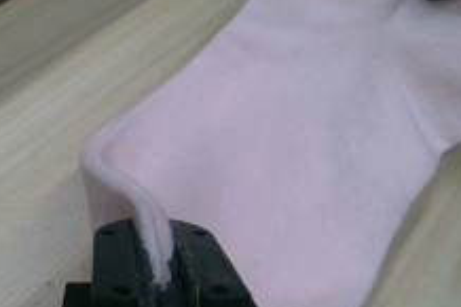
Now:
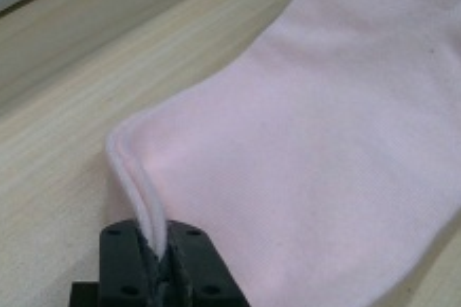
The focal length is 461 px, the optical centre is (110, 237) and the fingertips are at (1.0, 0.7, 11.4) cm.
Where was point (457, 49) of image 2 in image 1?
[394, 56]
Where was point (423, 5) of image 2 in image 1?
[363, 13]
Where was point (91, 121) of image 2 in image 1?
[69, 116]
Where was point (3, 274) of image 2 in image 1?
out of view
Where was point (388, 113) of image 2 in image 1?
[340, 115]
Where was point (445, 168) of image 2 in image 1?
[391, 170]
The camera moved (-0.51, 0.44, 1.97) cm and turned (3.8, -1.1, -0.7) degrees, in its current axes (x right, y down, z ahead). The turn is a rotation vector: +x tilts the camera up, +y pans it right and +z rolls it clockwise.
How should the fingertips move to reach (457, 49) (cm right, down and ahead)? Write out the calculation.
Same point in image 1: (394, 56)
Lens distortion: small
Corrected for the turn = (394, 56) rotated by (-3.8, 1.1, 0.7) degrees = (402, 92)
Parallax in x = 402 − 457 = -55 px
Pixels from centre = 402 − 110 = 292 px
Depth = (focal length × move right − pixels from centre × move ahead) ÷ parallax = (461 × (-0.51) − 292 × 1.97) ÷ (-55) = (-235.11 − 575.24) ÷ (-55) = -810.35 ÷ (-55) = 14.7 cm
Right of the camera ≈ 11.2 cm
Down from the camera ≈ -6.1 cm
From the fingertips = (right, down, depth) − fingertips = (11.2, -6.1, 14.7) − (1.0, 0.7, 11.4) = (10.2, -6.8, 3.3) cm
If I closed now, would that point be between the fingertips? no
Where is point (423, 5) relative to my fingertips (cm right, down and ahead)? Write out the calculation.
Same point in image 1: (363, 13)
Lens distortion: small
Corrected for the turn = (363, 13) rotated by (-3.8, 1.1, 0.7) degrees = (370, 51)
Parallax in x = 370 − 423 = -53 px
Pixels from centre = 370 − 110 = 260 px
Depth = (focal length × move right − pixels from centre × move ahead) ÷ parallax = (461 × (-0.51) − 260 × 1.97) ÷ (-53) = (-235.11 − 512.2) ÷ (-53) = -747.31 ÷ (-53) = 14.1 cm
Right of the camera ≈ 9.7 cm
Down from the camera ≈ -7.2 cm
From the fingertips = (right, down, depth) − fingertips = (9.7, -7.2, 14.1) − (1.0, 0.7, 11.4) = (8.7, -7.9, 2.7) cm
If I closed now, would that point be between the fingertips? no
